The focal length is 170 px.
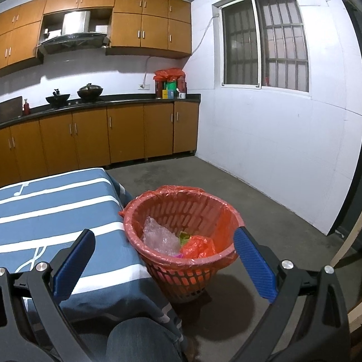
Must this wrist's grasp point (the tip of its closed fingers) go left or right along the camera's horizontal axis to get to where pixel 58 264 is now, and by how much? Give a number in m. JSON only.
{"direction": "left", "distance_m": 0.048}

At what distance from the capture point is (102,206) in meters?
0.41

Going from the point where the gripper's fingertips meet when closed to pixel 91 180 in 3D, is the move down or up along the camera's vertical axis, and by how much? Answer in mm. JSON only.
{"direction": "up", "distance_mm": 39}

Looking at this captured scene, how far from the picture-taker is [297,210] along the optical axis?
125.8 cm

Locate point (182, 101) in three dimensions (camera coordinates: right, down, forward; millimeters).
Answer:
(34, -980, 1972)

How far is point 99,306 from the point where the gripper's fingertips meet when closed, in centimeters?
19.0

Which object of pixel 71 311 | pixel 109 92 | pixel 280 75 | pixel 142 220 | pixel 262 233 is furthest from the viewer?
pixel 109 92

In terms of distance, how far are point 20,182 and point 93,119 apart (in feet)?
3.65

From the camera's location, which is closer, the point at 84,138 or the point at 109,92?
the point at 84,138

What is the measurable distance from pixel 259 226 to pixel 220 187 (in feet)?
2.00

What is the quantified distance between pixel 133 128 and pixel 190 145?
2.695 feet

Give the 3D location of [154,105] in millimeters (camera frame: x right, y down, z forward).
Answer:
(-287, -863, 1816)

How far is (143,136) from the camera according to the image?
1900 millimetres

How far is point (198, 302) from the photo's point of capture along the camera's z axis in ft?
2.02

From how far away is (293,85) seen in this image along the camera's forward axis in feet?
3.87

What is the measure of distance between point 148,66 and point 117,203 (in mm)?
2372

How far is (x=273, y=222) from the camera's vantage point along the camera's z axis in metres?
1.15

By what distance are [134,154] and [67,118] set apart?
88.1cm

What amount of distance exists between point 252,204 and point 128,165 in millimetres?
1437

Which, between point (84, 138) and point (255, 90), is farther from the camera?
point (84, 138)

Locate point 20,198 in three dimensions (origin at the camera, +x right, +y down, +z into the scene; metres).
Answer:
(-0.530, 0.062, 0.381)

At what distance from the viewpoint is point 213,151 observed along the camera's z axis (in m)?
2.11

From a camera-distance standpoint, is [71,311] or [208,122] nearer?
[71,311]

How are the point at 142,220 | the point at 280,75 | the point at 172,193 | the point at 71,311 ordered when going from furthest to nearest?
the point at 280,75 > the point at 172,193 > the point at 142,220 > the point at 71,311

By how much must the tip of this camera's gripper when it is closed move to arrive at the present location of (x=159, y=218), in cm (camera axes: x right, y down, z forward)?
(-4.9, 7.1, 35.6)

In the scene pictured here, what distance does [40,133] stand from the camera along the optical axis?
125.6 centimetres

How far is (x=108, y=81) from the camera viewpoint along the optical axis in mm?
1864
